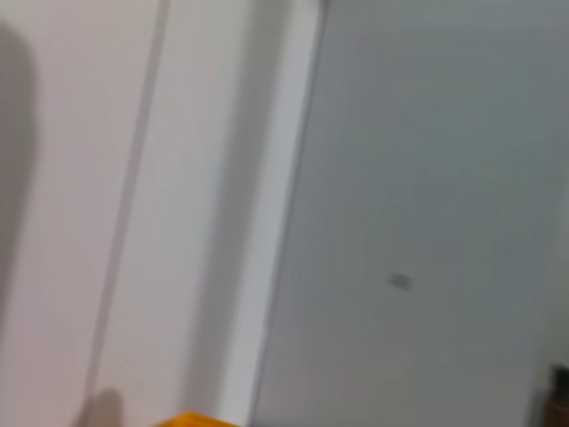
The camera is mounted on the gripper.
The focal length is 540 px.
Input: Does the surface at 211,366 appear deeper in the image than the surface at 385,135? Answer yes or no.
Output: No
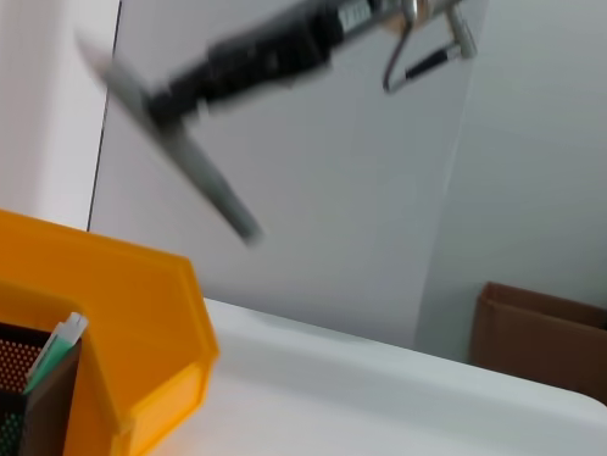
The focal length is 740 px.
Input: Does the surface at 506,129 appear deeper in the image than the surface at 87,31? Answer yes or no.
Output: Yes
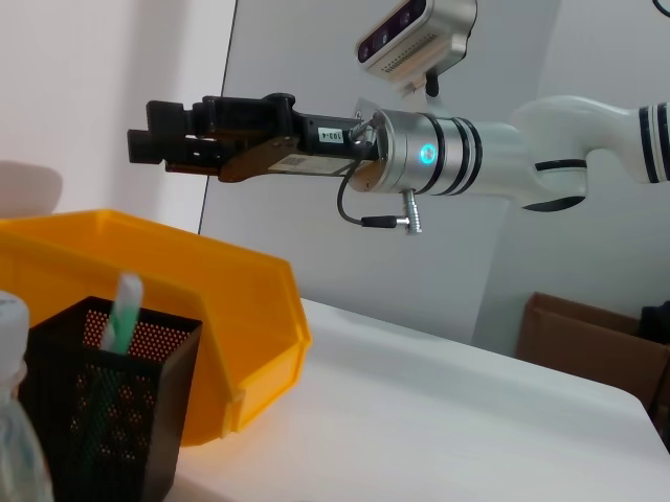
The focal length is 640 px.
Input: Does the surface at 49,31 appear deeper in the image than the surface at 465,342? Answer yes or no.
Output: No
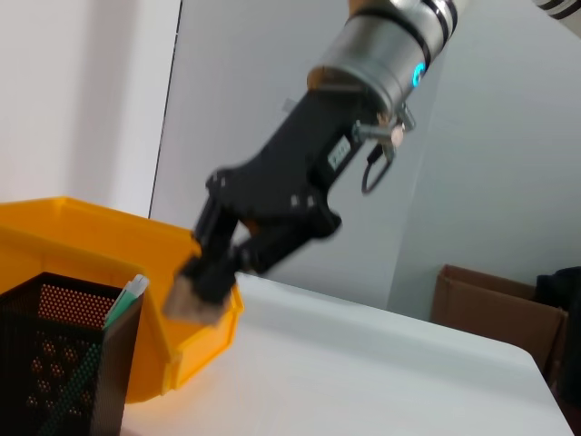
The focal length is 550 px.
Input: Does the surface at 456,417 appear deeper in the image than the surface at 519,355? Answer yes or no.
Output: No
